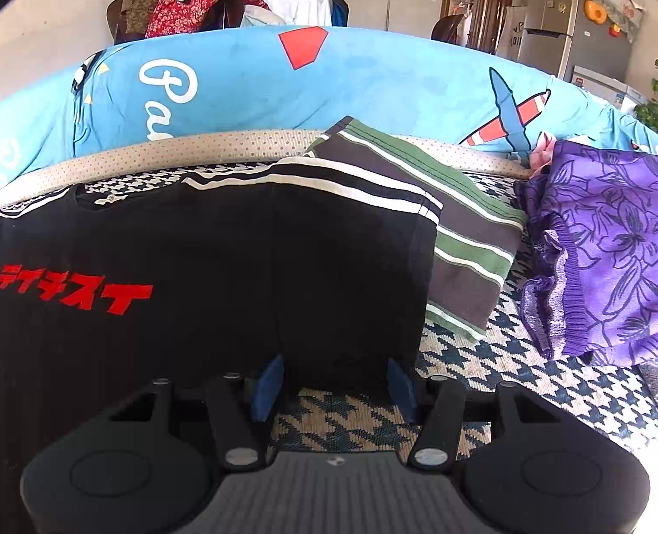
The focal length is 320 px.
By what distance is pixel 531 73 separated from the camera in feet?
1.161

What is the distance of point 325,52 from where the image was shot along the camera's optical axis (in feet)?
1.078

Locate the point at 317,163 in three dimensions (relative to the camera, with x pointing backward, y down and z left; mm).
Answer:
(-229, -77, 9)

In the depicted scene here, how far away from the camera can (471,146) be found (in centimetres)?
39.2

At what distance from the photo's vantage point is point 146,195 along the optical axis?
0.281m

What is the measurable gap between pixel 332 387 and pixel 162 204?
0.224 metres

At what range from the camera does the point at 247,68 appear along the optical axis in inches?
12.83

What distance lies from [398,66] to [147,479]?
1.432 feet

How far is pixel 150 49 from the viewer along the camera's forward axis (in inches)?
11.76

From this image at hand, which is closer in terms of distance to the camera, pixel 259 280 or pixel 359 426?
pixel 359 426

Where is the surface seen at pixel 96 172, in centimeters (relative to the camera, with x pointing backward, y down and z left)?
(-32.5, -12.7, 30.0)

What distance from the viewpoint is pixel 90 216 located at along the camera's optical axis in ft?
0.844

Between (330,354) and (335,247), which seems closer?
(330,354)

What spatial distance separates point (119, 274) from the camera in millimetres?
212

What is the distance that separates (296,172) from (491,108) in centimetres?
32.5

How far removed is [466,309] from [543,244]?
84mm

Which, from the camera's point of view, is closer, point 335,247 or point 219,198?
point 335,247

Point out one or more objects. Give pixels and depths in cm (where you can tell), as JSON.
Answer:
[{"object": "crumpled purple floral garment", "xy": [615, 254]}, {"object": "blue printed backrest", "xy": [290, 86], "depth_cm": 34.2}]
